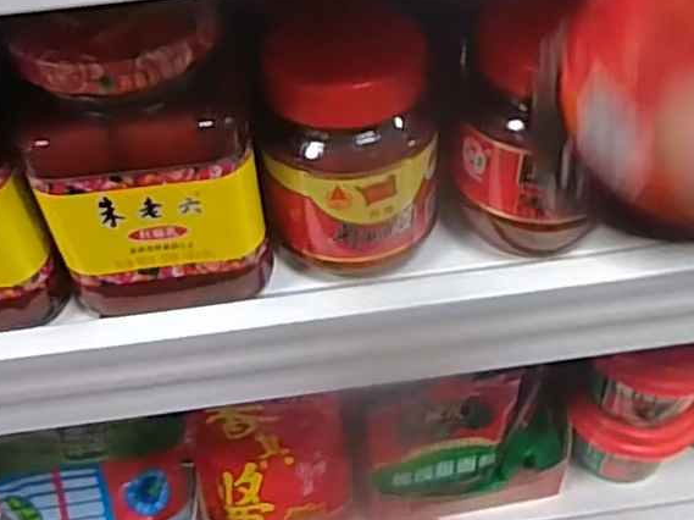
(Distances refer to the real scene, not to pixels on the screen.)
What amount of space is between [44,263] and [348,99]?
160mm

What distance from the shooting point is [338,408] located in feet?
1.756

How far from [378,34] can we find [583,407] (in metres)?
0.370

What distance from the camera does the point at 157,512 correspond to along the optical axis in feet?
1.809

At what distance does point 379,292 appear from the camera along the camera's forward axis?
1.293 feet

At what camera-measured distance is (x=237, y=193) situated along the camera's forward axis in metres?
0.339

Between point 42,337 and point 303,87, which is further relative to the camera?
point 42,337

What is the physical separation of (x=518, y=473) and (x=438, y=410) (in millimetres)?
127

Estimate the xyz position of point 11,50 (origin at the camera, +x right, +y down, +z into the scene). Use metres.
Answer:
(-0.129, -0.081, 0.301)

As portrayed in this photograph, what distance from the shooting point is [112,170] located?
31.0cm

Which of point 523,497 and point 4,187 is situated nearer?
point 4,187

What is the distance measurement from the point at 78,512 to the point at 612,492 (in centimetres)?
41.2

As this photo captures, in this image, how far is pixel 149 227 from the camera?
33.7 centimetres

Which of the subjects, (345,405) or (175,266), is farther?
(345,405)

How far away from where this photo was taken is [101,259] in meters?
0.348

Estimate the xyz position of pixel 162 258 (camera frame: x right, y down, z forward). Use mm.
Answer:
(-83, -1, 352)

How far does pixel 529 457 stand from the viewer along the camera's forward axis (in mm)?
626

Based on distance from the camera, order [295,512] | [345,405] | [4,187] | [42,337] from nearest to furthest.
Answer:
[4,187]
[42,337]
[345,405]
[295,512]

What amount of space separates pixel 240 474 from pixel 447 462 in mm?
155

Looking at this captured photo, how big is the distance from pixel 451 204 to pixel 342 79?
0.357 ft

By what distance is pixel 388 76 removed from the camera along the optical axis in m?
0.329

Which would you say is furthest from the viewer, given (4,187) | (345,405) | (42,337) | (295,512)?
(295,512)

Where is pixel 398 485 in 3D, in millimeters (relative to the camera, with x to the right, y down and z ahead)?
(38, 167, 573)
